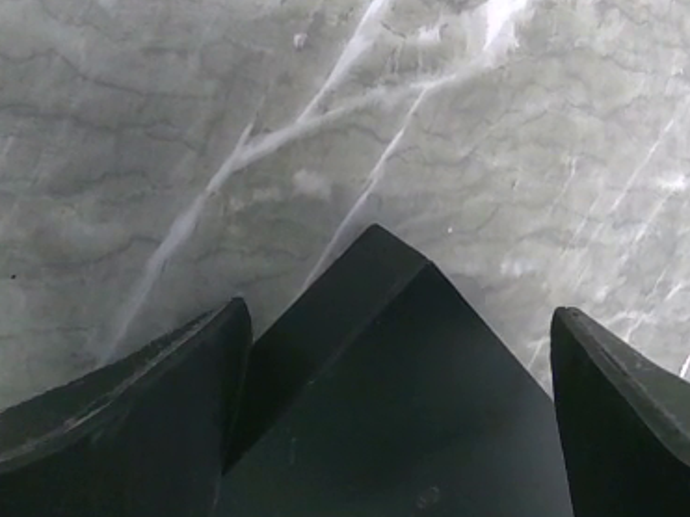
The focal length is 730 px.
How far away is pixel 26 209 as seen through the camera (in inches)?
5.27

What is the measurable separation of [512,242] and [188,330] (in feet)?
0.287

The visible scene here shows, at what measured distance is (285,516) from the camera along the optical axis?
14.7 cm

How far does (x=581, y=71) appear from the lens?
172 mm

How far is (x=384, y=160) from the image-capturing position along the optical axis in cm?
15.9

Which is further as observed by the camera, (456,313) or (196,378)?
(456,313)

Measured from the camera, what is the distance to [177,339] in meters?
0.124

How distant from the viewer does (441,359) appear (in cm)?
15.0

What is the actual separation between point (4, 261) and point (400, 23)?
88 mm

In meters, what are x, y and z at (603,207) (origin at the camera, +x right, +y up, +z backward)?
(0.070, 0.014, -0.190)

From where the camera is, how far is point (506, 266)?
0.183 m

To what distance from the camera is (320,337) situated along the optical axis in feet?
0.480

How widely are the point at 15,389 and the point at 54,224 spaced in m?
0.033

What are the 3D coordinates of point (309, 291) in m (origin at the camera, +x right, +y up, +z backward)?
(-0.007, -0.007, -0.160)

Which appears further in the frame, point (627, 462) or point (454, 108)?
point (454, 108)

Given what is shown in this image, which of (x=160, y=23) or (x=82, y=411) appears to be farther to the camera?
(x=160, y=23)

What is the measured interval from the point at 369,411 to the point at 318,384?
0.045ft

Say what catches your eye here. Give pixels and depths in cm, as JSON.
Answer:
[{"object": "box", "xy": [389, 506], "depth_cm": 15.8}]
